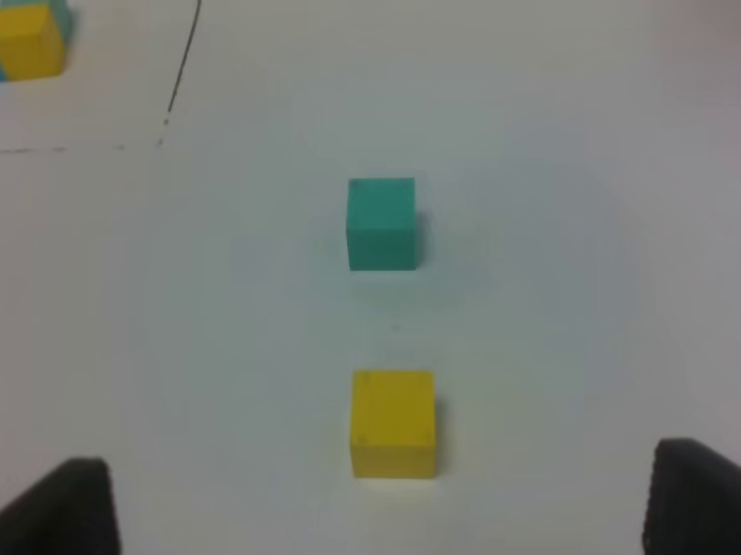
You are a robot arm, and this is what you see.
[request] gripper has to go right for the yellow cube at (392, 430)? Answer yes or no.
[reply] yes
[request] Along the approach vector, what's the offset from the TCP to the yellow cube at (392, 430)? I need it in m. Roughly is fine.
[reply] 0.19 meters
